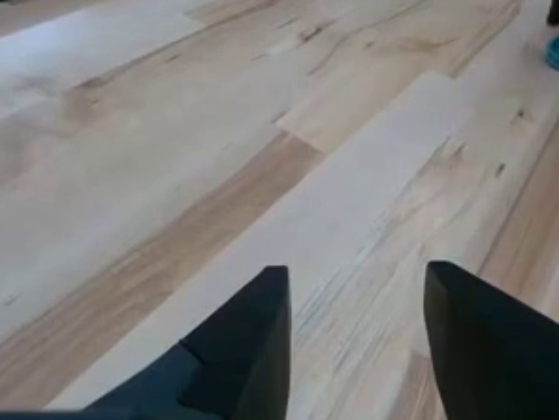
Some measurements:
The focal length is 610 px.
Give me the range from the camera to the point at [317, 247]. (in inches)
Around 11 inches.
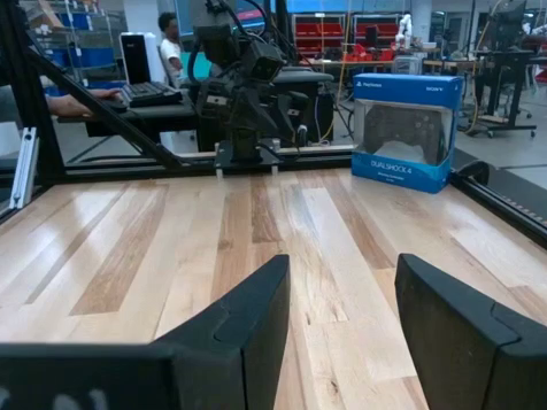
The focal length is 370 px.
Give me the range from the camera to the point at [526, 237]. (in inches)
Around 19 inches.
